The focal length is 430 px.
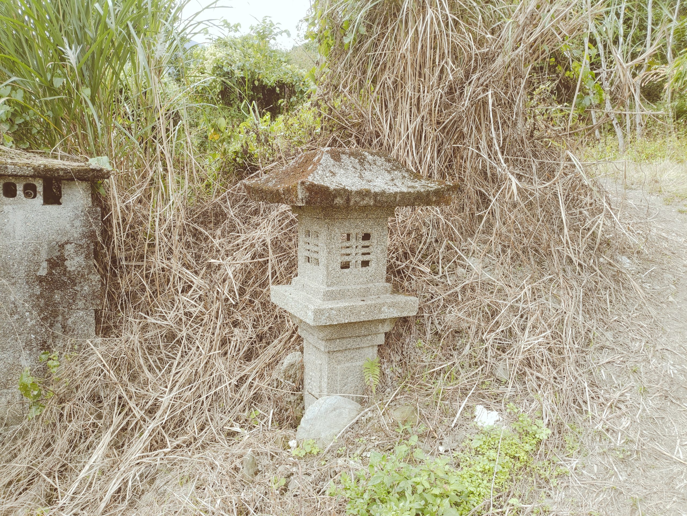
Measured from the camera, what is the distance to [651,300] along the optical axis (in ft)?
9.22

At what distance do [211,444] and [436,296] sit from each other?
1581 millimetres

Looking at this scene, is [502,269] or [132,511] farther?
[502,269]

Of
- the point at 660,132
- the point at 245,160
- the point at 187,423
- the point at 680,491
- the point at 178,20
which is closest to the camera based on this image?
the point at 680,491

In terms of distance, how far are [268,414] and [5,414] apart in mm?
1543

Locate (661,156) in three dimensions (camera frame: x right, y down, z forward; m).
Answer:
(4.80, -1.53, 6.41)

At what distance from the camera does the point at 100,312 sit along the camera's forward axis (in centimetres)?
276

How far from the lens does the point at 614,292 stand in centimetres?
283

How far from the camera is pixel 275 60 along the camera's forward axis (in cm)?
596

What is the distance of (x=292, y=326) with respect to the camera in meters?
2.80

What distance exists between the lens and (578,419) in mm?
2062

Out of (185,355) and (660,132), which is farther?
(660,132)

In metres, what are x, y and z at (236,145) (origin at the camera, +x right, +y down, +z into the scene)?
(-0.92, -0.96, 3.66)

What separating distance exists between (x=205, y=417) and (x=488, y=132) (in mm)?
2631

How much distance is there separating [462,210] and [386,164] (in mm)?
1106

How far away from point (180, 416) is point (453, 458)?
5.12ft

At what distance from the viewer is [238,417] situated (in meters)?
2.51

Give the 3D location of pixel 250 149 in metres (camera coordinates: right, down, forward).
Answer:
(-0.79, -0.93, 3.64)

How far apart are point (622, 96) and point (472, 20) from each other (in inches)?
46.7

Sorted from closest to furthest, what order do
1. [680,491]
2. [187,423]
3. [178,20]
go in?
[680,491] < [187,423] < [178,20]

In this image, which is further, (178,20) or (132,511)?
(178,20)

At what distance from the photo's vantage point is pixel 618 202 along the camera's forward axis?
12.2 ft

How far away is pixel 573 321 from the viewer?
2.50 meters
